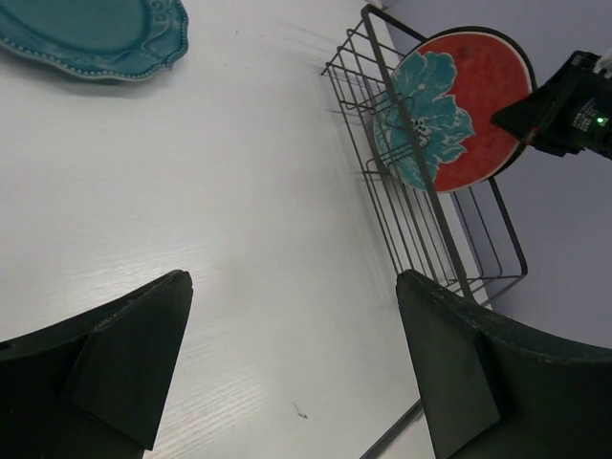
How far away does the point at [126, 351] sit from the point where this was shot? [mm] 98
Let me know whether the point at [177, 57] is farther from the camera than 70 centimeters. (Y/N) N
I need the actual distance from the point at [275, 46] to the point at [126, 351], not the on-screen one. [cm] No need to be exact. 49
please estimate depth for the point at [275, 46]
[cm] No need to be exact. 50
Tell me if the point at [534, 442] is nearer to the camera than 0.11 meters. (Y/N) Y
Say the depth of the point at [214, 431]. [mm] 286
